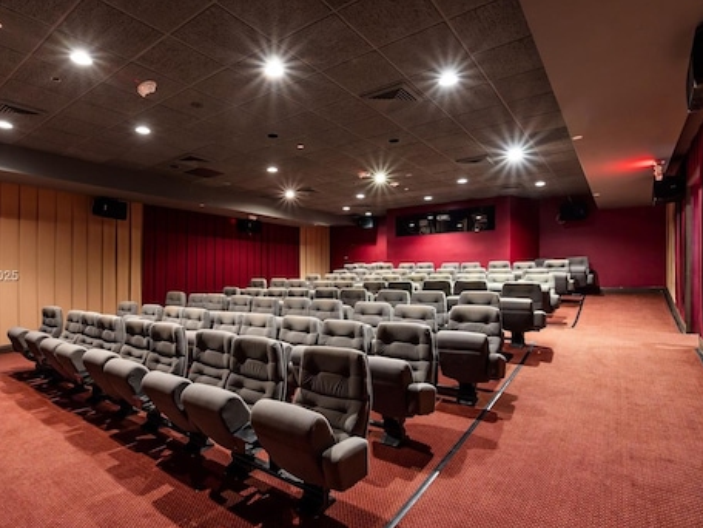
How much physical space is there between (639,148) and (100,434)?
25.5 feet

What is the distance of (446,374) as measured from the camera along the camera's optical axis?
395 cm

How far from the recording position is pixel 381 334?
354 centimetres

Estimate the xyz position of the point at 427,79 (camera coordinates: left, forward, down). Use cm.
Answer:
(-86, 492, -214)

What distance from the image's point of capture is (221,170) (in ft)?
28.8

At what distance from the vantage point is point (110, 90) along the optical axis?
4790mm

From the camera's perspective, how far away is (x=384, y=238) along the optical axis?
55.2 ft

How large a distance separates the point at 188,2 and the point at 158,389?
3.09 m

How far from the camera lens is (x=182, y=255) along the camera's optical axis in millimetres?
11297

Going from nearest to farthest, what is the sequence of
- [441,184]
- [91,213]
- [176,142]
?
[176,142]
[91,213]
[441,184]

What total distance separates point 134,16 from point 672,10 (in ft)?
13.4

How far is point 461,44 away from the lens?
421cm

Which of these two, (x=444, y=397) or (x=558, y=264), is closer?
(x=444, y=397)

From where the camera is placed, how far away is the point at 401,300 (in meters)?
6.07

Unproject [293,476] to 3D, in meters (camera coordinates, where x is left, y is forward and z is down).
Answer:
(0.35, 2.38, 1.27)

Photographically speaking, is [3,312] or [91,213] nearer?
[3,312]

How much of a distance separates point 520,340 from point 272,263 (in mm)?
10131

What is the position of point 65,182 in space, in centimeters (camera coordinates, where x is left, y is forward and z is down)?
(562, 754, -158)

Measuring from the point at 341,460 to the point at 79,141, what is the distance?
7.19 meters

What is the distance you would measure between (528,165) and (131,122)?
8.01 metres

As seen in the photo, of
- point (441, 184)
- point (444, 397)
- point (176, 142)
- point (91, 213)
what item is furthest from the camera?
point (441, 184)

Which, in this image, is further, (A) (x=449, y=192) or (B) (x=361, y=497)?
(A) (x=449, y=192)

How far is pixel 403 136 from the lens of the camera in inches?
275
